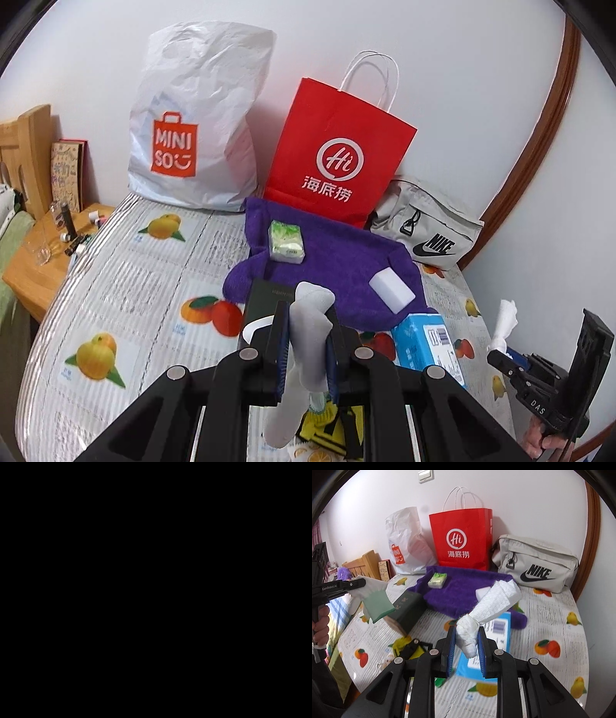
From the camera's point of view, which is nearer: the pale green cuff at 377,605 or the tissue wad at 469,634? the tissue wad
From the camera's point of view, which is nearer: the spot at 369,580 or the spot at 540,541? the spot at 369,580
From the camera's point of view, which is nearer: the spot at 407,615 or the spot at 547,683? the spot at 547,683
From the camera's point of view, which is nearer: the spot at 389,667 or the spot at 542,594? the spot at 389,667
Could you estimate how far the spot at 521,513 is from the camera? approx. 351 millimetres
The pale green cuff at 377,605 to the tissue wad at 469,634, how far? approx. 217 millimetres
